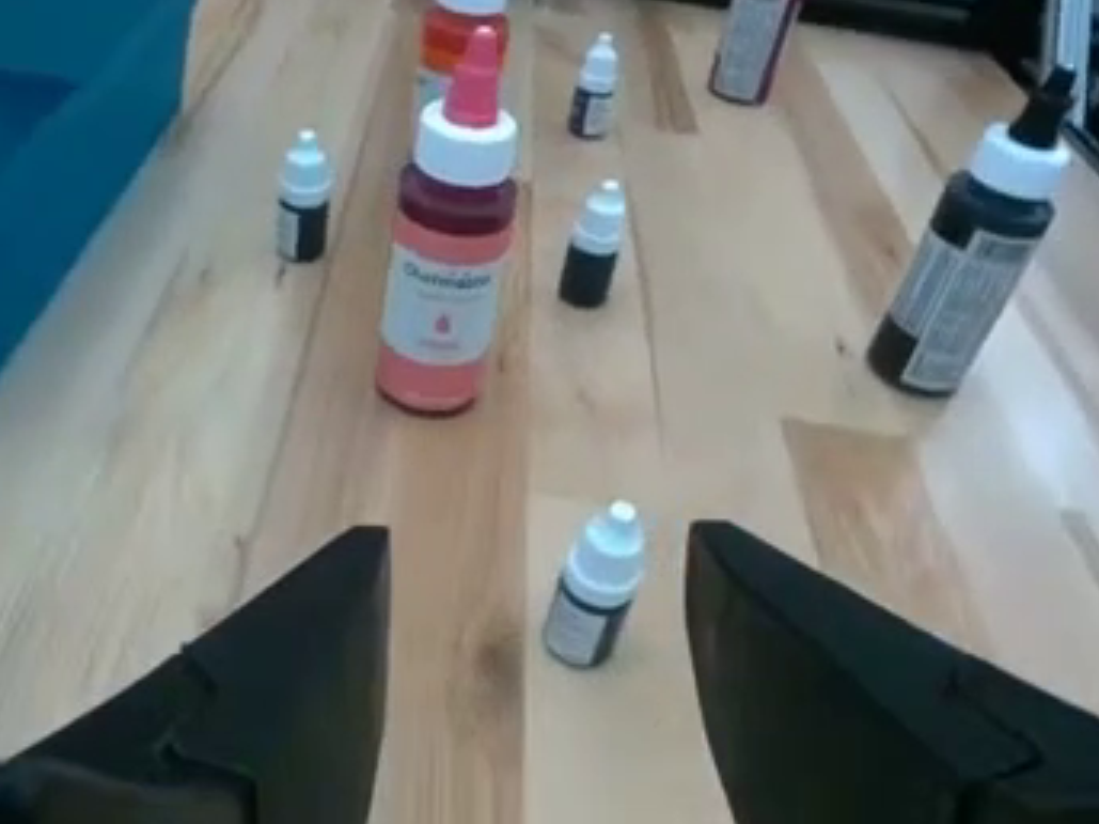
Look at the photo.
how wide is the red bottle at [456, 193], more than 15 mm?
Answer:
Yes.
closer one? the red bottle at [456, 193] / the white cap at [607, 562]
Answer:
The white cap.
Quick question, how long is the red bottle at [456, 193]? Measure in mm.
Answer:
Around 118 mm.
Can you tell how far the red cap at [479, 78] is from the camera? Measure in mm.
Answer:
Around 282 mm.
